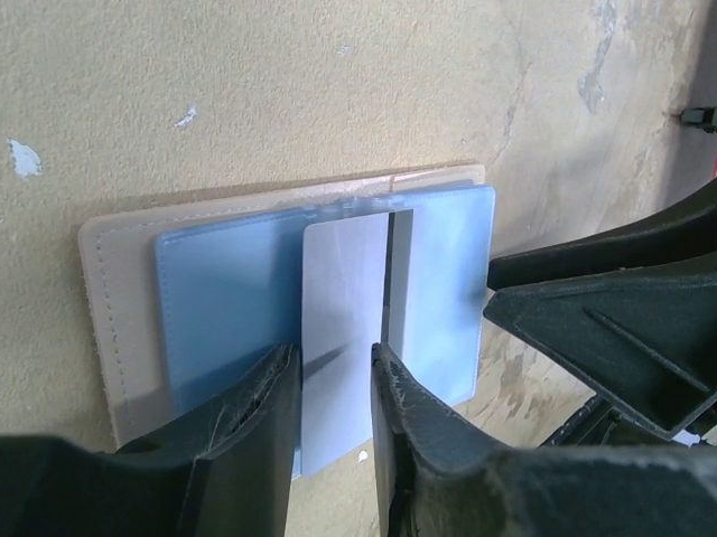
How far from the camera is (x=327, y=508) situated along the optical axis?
19.9 cm

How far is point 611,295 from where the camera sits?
0.563 feet

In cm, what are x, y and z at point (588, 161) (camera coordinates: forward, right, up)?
(28.7, 13.8, 6.4)

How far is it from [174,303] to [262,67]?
6.7 cm

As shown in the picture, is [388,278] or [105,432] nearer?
[105,432]

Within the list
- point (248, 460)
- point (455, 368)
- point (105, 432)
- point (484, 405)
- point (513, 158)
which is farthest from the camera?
point (484, 405)

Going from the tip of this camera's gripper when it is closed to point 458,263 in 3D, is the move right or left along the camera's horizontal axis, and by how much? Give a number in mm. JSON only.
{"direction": "right", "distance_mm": 47}

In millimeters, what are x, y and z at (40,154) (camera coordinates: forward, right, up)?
(101, -67, 24)

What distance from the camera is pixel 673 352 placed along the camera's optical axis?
17.1 centimetres

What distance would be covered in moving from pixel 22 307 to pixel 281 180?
0.07 meters

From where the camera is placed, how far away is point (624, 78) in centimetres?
29.2

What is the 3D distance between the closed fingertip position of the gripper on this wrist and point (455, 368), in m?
0.08

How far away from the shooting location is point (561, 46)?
0.23m

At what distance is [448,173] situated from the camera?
0.636 ft

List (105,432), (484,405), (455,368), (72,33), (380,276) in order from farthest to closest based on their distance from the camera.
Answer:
(484,405), (455,368), (380,276), (105,432), (72,33)

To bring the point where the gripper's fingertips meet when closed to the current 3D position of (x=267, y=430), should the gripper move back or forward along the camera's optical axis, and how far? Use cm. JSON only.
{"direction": "back", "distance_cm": 5.9}

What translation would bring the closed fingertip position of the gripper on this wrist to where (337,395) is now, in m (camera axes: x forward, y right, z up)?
(0.015, 0.000, -0.017)

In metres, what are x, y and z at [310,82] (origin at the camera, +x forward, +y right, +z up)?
(0.142, -0.014, 0.055)

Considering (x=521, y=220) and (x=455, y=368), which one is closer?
(x=455, y=368)

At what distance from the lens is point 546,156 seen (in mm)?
249

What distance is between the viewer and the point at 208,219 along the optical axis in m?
0.13

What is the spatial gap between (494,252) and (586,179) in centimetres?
9.9

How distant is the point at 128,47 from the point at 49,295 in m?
0.06

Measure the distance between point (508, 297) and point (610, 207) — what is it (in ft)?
0.64

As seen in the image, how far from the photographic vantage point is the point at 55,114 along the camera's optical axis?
3.98 inches

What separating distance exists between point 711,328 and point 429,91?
0.13m

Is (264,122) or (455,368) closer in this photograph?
(264,122)
